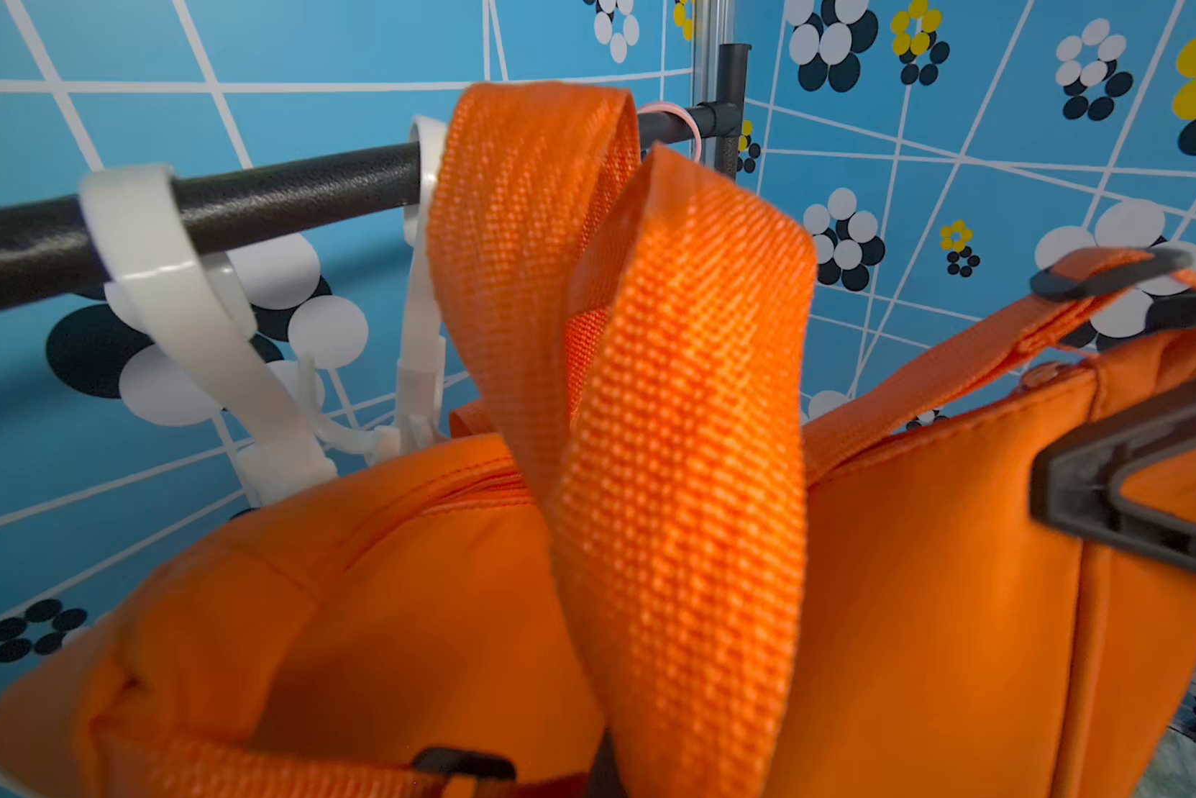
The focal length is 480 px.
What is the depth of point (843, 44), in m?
0.527
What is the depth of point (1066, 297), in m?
0.103
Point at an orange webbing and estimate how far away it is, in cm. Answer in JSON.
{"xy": [717, 357], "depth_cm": 5.5}
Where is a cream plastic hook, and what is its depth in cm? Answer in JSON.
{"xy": [185, 304], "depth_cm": 10.7}
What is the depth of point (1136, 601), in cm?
9.5
